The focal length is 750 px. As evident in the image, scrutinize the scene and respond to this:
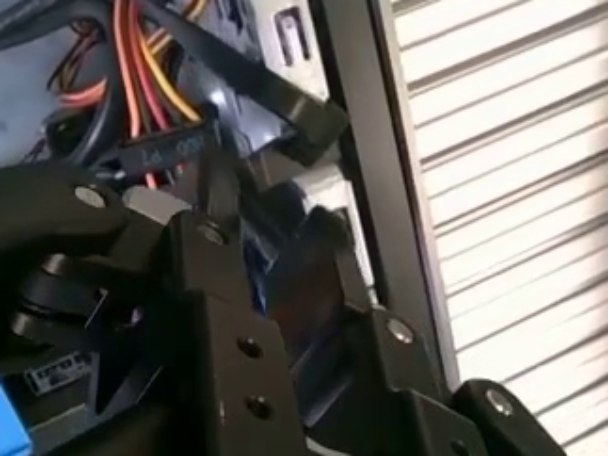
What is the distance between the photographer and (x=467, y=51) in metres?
0.371

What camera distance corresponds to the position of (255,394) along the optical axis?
8.3 centimetres

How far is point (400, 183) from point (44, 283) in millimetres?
94

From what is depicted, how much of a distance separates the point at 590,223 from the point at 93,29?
0.307 meters

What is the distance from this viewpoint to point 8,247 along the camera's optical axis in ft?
0.306

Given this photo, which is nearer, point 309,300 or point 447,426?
point 447,426

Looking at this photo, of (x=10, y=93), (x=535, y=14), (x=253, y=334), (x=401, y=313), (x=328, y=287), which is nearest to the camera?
(x=253, y=334)

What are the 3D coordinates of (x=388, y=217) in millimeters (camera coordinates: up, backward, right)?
(2, -176, 19)

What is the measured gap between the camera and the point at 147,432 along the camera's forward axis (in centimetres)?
8.0

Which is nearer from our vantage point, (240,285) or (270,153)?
(240,285)

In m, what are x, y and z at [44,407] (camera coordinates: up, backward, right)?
(-0.045, -0.181, -0.065)

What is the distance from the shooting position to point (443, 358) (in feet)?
0.649

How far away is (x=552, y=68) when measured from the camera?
0.395 meters

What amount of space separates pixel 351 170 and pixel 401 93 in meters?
0.021

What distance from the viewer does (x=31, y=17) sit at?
237 millimetres

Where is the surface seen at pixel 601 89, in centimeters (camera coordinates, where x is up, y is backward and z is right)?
(7.4, -41.4, 15.8)

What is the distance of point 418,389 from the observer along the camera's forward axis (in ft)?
0.361

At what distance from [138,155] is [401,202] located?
0.062 metres

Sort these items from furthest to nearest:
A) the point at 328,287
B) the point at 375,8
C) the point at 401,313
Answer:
1. the point at 401,313
2. the point at 375,8
3. the point at 328,287

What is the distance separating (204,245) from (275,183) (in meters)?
0.056

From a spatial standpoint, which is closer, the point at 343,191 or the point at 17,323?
the point at 17,323

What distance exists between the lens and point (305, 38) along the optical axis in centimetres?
15.5
